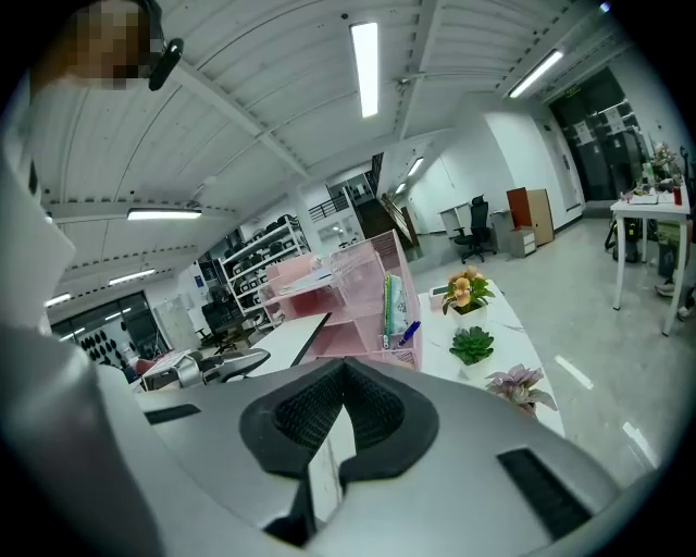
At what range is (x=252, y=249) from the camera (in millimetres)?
3333

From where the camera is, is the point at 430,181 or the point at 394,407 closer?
the point at 394,407

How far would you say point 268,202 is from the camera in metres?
3.286

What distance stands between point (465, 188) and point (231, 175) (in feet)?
15.515

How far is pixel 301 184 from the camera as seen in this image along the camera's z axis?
3.130m

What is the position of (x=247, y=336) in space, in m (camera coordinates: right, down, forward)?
(-1.816, 1.114, 2.637)

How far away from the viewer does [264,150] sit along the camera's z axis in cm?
200.0

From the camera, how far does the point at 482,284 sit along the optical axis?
302 millimetres

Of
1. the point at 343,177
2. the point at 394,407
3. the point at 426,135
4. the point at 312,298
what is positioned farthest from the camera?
the point at 343,177

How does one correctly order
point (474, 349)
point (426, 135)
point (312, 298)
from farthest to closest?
point (426, 135)
point (312, 298)
point (474, 349)

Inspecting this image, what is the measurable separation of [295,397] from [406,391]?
0.168 ft

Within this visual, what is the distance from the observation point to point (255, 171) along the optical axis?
7.807 ft

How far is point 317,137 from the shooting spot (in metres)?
2.200

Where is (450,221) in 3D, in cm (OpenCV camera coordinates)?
(255.9, -134.1, 354.1)

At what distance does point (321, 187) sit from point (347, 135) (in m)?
2.221

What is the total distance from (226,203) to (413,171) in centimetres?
485.0

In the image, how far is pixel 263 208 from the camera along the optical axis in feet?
11.256

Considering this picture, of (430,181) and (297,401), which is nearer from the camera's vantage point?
(297,401)

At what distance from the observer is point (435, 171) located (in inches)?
140.89

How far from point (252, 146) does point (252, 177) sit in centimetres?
83.0

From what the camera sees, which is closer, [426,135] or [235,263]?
[426,135]

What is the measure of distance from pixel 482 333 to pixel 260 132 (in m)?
2.530

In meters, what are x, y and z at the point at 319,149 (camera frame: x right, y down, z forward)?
(-0.505, -2.313, 2.552)
